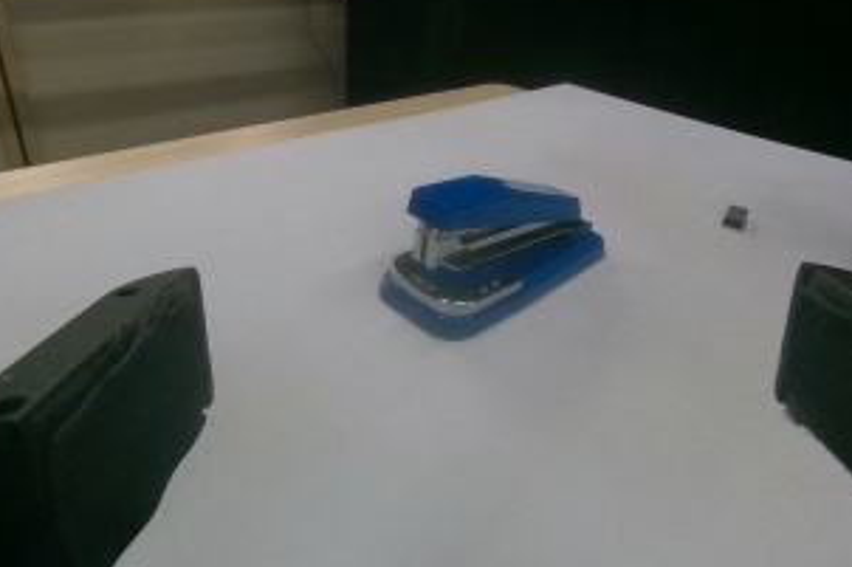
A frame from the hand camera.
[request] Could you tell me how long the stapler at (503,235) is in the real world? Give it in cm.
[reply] 11 cm.
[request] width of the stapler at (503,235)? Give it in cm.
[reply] 7 cm.
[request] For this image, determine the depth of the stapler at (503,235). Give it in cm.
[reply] 31 cm.
